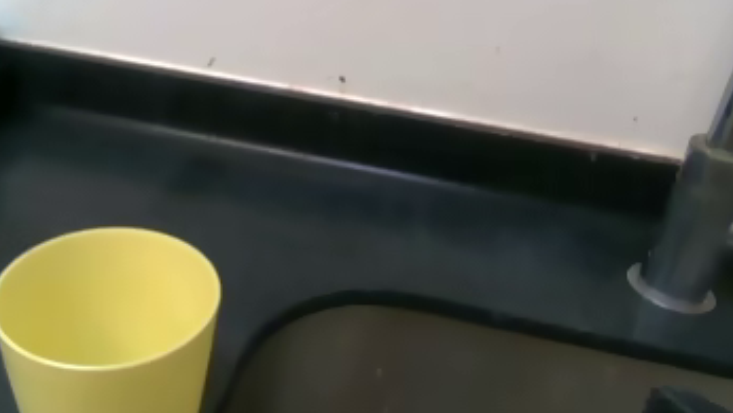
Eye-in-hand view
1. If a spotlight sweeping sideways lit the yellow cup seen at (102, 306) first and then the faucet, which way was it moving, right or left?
right
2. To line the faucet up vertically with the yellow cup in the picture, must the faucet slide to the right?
no
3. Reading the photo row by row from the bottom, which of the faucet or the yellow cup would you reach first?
the yellow cup
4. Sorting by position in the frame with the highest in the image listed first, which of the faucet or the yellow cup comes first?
the faucet
